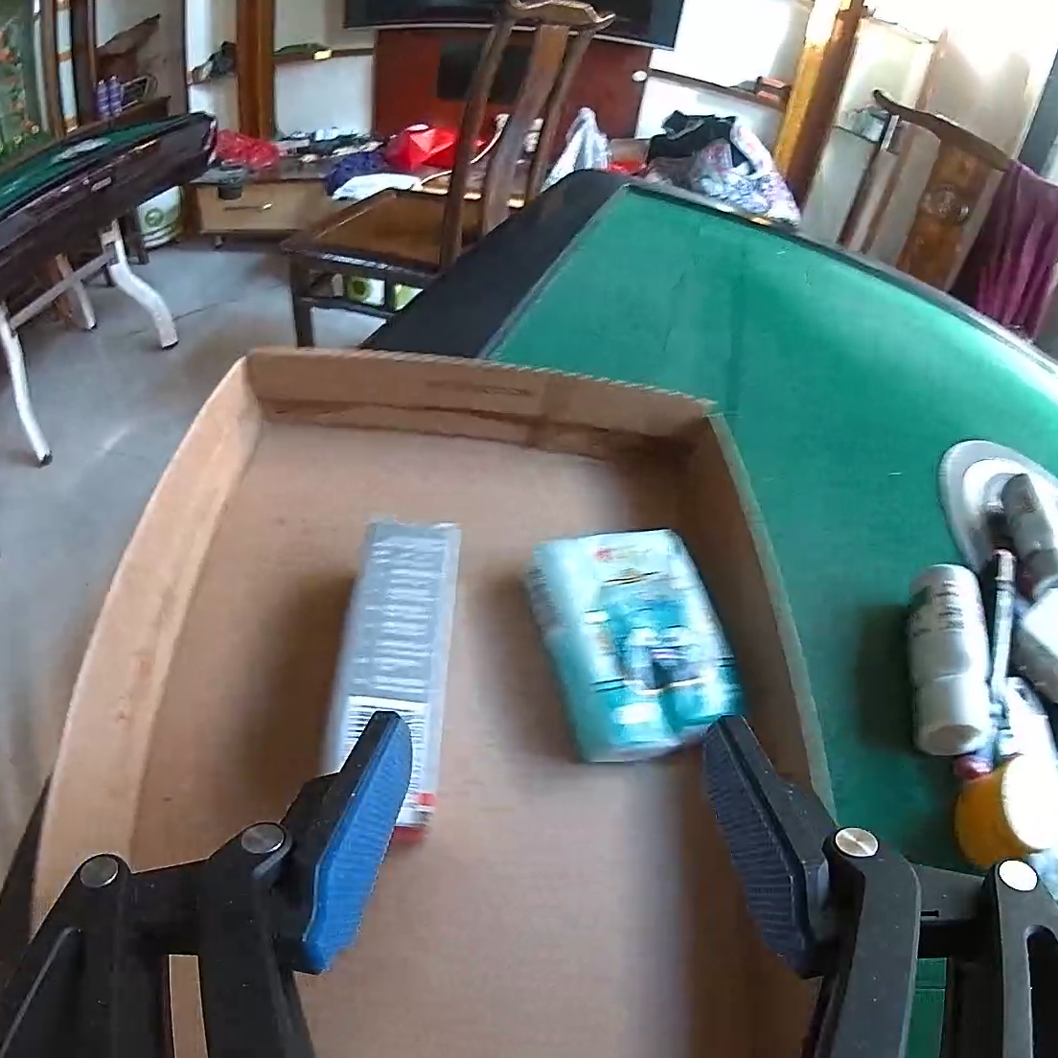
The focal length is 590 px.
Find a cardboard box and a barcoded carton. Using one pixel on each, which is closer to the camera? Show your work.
Cardboard box: at (560, 1008), depth ≈ 13.3 cm
Barcoded carton: at (395, 649), depth ≈ 15.5 cm
Depths: 13.3 < 15.5
Closer: cardboard box
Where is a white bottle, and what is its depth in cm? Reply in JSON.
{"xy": [948, 636], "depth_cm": 19.9}
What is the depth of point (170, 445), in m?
1.242
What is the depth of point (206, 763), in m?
0.152
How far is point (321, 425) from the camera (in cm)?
23.6
